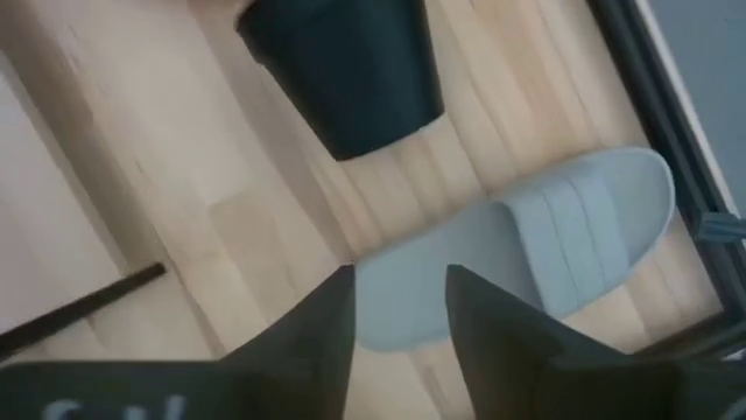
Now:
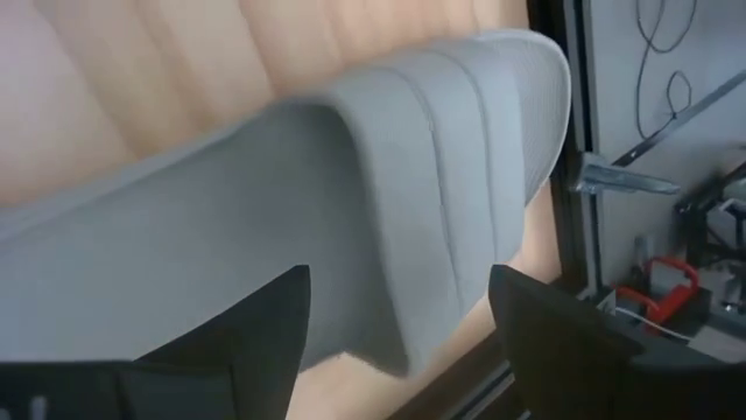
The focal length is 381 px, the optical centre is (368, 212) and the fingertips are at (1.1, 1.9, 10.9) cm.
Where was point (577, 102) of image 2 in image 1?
[691, 184]
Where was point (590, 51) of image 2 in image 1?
[701, 158]
